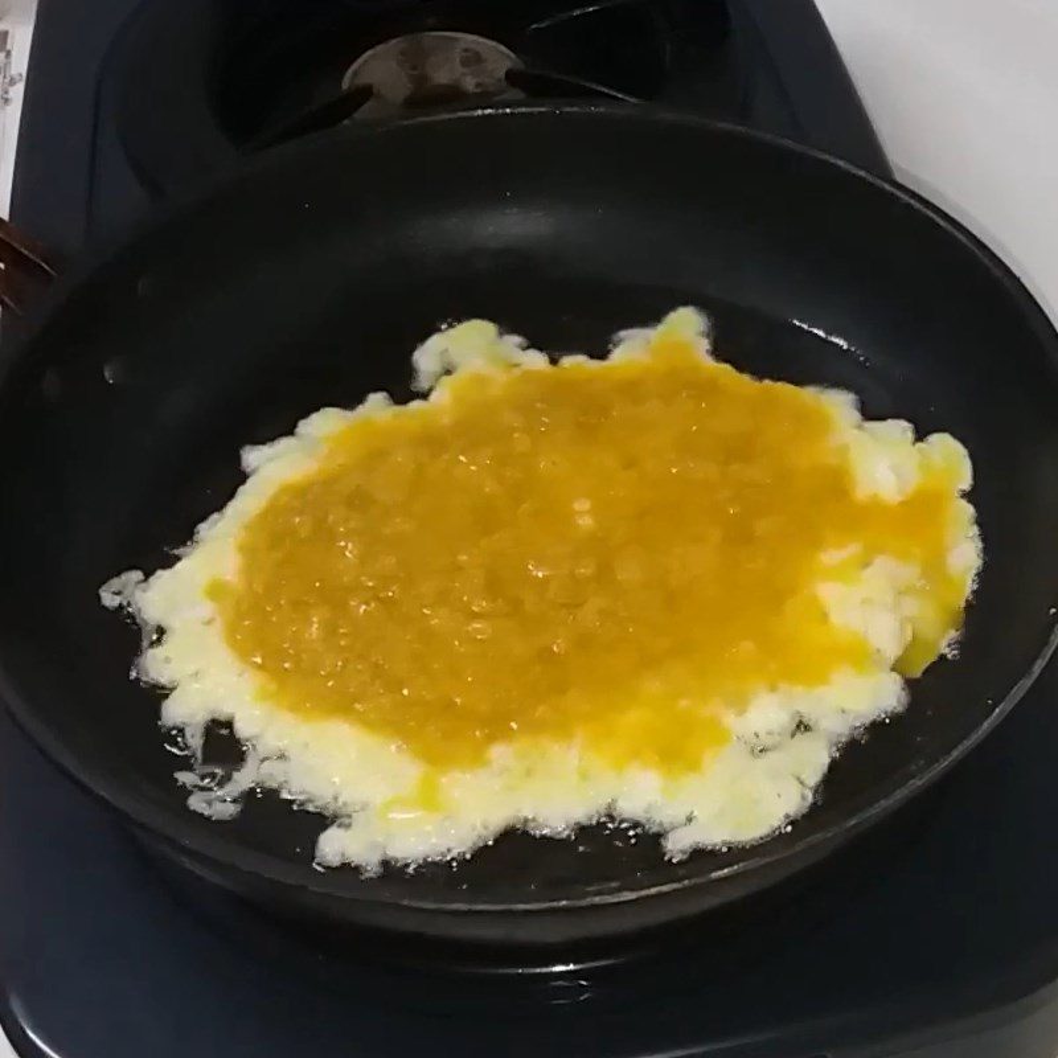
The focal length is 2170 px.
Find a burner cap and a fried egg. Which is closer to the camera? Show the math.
Burner cap: at (430, 72), depth: about 65.2 cm
Fried egg: at (557, 599), depth: about 51.0 cm
Compare the depths: 51.0 < 65.2
Answer: fried egg
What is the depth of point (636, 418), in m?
0.554
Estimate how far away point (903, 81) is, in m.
0.635
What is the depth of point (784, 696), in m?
0.494
